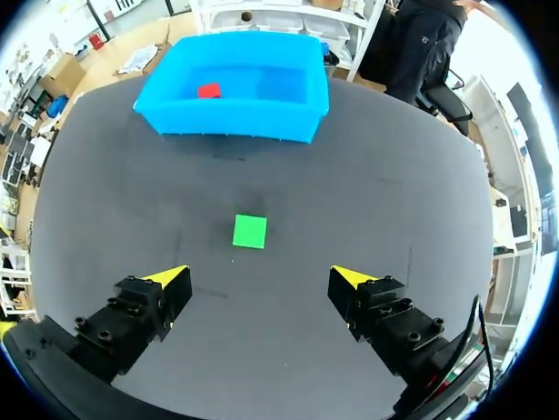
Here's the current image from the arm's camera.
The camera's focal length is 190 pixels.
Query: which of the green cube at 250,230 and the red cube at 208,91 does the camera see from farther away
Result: the red cube
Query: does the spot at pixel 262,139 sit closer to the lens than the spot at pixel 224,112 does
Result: no
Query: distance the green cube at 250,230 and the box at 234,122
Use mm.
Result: approximately 122 millimeters
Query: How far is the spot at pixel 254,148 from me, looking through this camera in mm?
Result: approximately 224 millimeters
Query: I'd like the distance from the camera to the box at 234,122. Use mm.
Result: approximately 198 millimeters
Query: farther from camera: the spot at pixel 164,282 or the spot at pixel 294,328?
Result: the spot at pixel 294,328
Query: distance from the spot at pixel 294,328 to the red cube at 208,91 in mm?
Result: approximately 311 millimeters
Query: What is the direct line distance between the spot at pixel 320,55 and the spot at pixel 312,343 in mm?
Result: approximately 349 millimeters
